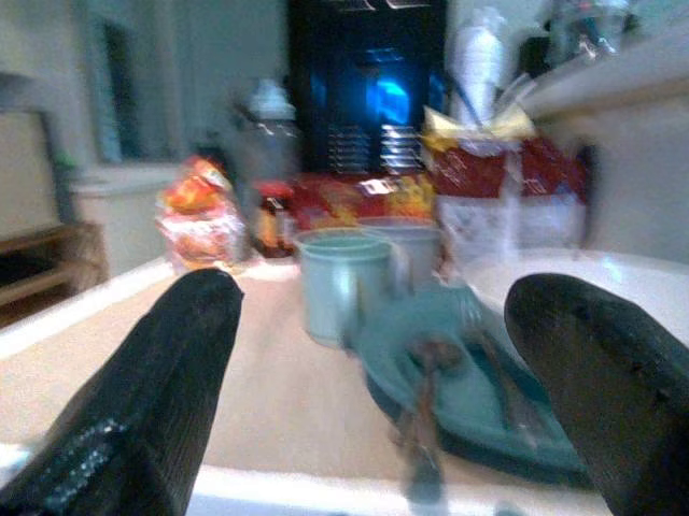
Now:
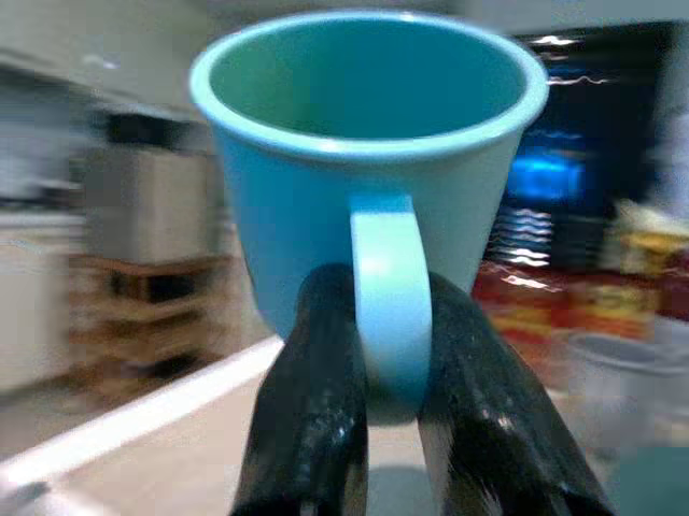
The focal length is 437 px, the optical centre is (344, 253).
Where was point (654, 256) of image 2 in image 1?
[436, 154]
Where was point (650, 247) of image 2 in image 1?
[434, 147]
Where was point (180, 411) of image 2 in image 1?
[56, 338]
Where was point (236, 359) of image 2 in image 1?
[105, 295]
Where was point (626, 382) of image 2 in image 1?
[398, 239]
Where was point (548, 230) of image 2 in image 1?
[371, 147]
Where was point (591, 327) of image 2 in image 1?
[394, 214]
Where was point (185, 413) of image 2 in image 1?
[62, 338]
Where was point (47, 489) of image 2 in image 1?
out of view
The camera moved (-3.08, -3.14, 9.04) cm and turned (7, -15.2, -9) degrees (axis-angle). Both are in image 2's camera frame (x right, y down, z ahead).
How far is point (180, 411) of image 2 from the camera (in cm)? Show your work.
Same point in image 1: (56, 338)
Lens distortion: small
Without the rotation = (56, 338) rotated by (-7, 15.2, 9) degrees = (183, 347)
Shift in y = 347 − 411 = -64 px
Pixels from centre = 347 − 253 = 94 px
Depth = (focal length × move down − pixels from centre × move ahead) ÷ shift = (437 × (-3.14) − 94 × 9.04) ÷ (-64) = (-1372.18 − 849.76) ÷ (-64) = -2221.94 ÷ (-64) = 34.7 cm
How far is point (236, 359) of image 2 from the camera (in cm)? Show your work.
Same point in image 1: (105, 295)
Lens distortion: small
Without the rotation = (105, 295) rotated by (-7, 15.2, 9) degrees = (230, 317)
Shift in y = 317 − 359 = -42 px
Pixels from centre = 317 − 253 = 64 px
Depth = (focal length × move down − pixels from centre × move ahead) ÷ shift = (437 × (-3.14) − 64 × 9.04) ÷ (-42) = (-1372.18 − 578.56) ÷ (-42) = -1950.74 ÷ (-42) = 46.4 cm
